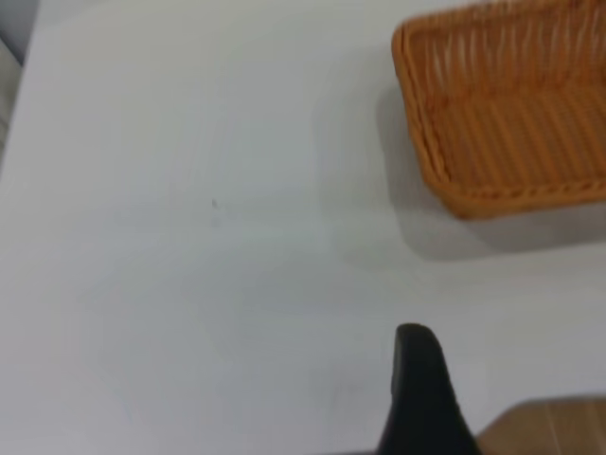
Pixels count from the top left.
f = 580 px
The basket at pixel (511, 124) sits 533 millimetres from the camera.
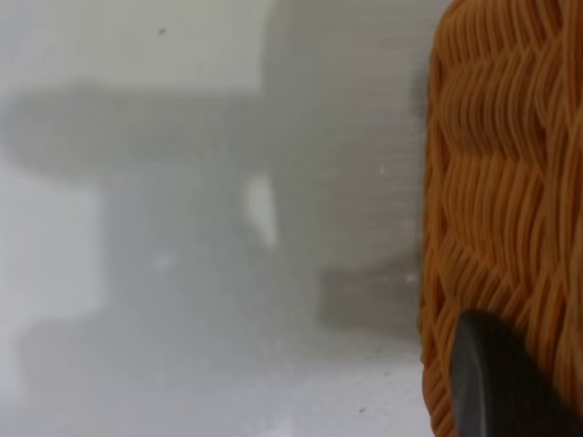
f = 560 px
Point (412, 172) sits 210 millimetres from the camera.
